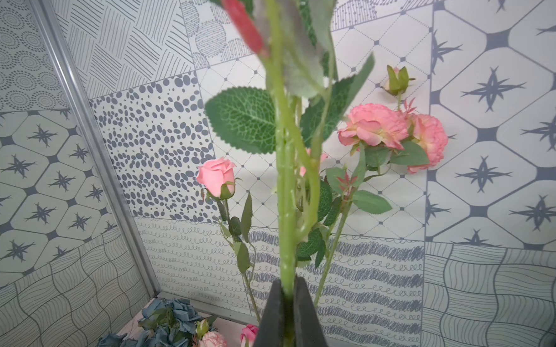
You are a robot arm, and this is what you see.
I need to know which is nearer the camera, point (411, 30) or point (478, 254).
Point (411, 30) sits closer.

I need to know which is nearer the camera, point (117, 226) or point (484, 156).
Point (484, 156) sits closer.

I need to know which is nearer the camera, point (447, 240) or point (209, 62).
Point (447, 240) sits closer.

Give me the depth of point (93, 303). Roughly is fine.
I'd say 62cm.

